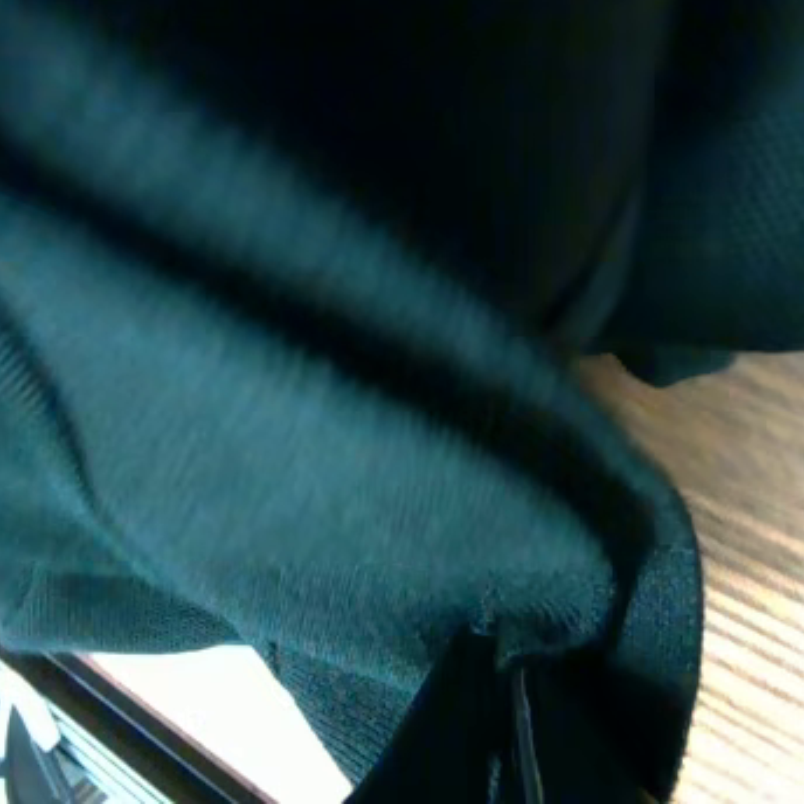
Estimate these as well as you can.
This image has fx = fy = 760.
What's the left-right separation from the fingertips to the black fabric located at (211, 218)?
left 0.040 m
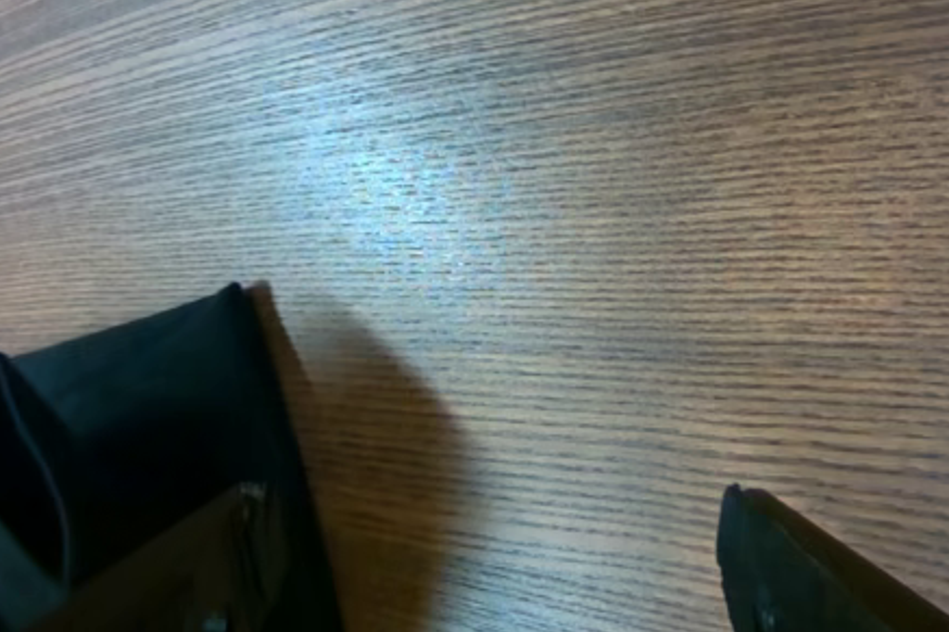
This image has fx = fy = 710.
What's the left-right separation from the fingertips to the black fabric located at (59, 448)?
left 0.111 m
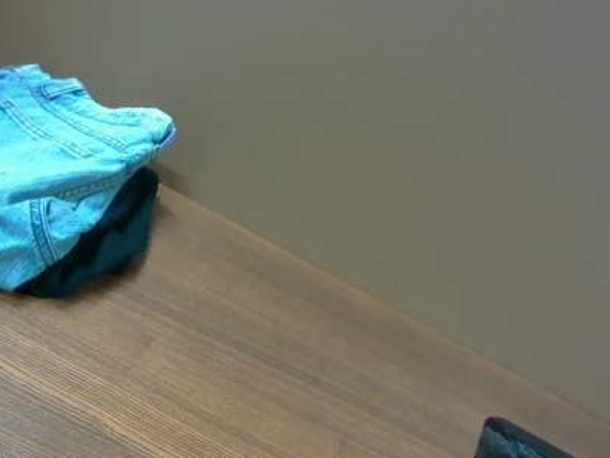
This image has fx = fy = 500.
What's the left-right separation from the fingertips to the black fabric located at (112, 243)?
left 0.107 m
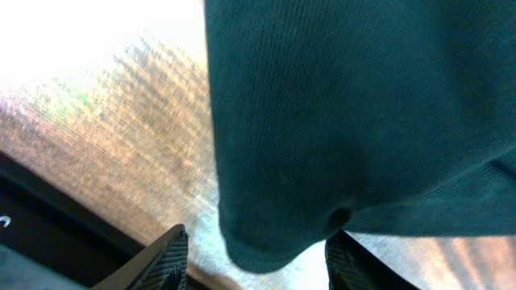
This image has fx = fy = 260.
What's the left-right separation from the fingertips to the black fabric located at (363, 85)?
right 0.025 m
